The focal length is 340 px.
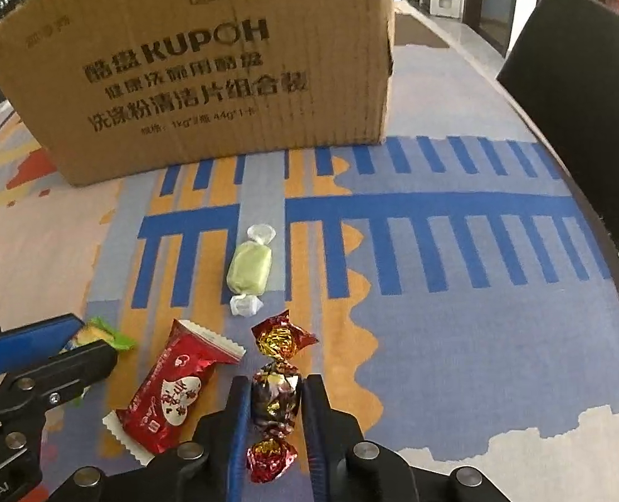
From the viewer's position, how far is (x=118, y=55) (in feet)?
0.455

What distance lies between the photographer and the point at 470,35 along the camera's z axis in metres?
2.332

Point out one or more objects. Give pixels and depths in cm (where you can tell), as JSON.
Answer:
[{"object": "red snack packet", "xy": [174, 394], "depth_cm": 11.2}, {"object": "dark chair", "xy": [606, 94]}, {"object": "tall cardboard box", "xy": [205, 60], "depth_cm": 15.2}, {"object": "pale green wrapped candy", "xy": [250, 266], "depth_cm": 15.3}, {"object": "red-gold foil candy", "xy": [276, 400], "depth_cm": 10.1}]

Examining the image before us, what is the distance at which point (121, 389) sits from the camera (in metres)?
0.131

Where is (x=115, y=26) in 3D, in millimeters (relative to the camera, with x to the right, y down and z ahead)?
(-91, -117, 124)

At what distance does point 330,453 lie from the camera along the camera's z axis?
0.070 metres

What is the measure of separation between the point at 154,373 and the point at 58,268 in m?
0.122

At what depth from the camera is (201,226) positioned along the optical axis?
0.183 meters

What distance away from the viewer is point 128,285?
0.539ft

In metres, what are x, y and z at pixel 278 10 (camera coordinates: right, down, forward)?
(-0.011, -0.114, 0.132)

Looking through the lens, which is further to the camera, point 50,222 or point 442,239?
point 50,222

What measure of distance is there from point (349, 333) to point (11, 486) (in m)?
0.136

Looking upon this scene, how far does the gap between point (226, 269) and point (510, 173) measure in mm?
186

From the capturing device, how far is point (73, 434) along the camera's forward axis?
11.7 centimetres

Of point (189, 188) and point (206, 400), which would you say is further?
point (189, 188)

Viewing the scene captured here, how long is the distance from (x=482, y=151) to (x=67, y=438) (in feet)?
0.976

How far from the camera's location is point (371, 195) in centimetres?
18.7

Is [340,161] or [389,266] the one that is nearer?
[389,266]
